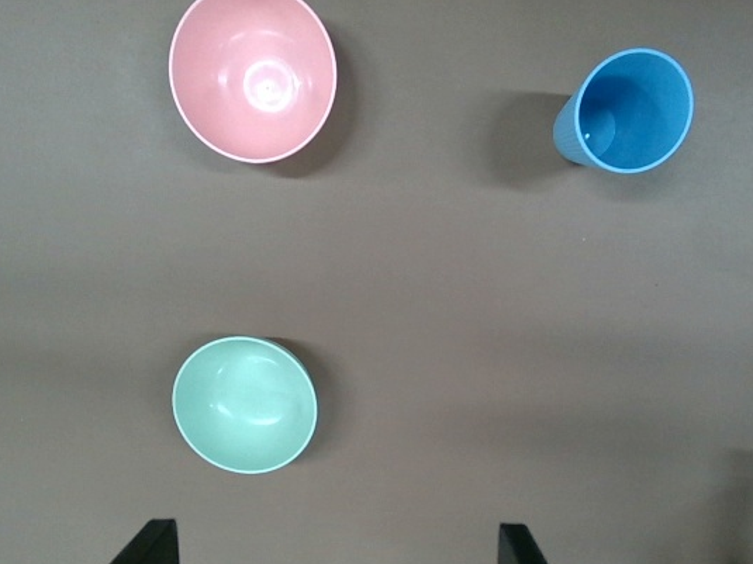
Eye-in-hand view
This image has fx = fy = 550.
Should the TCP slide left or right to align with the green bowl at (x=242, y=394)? Left
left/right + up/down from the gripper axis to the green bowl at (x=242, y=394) 12.4 centimetres left, then 4.3 centimetres down
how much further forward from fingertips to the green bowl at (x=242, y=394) 38.7 centimetres
